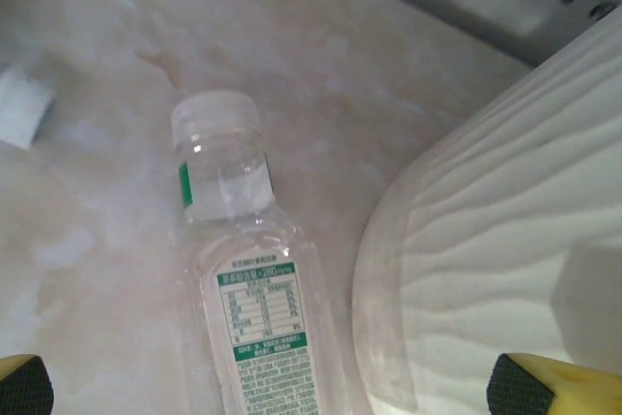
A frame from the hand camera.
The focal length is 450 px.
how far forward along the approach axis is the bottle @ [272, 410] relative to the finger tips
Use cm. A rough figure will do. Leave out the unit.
4
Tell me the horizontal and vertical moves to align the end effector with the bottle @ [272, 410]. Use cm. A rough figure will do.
right by 0 / down by 6
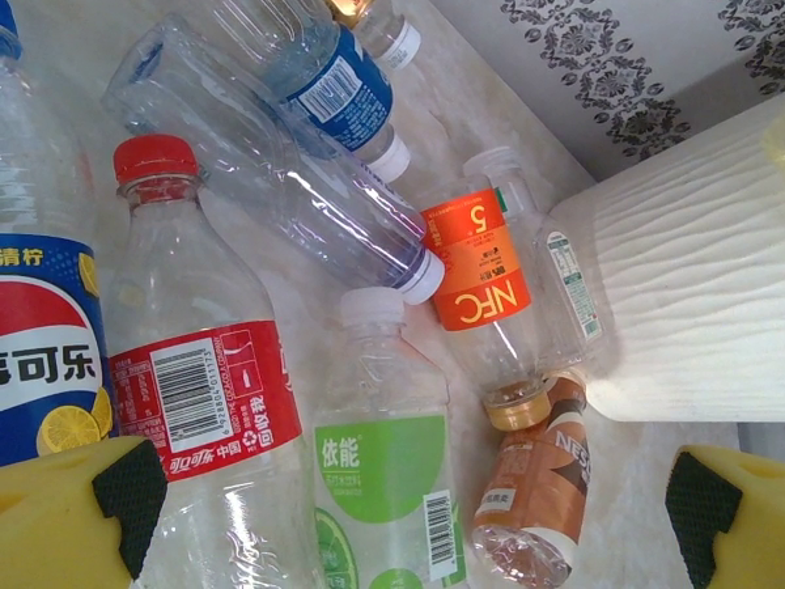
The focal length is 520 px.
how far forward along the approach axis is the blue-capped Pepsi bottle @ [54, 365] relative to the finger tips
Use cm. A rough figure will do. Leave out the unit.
5
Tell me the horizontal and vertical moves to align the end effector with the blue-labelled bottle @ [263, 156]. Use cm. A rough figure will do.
left by 7 / up by 2
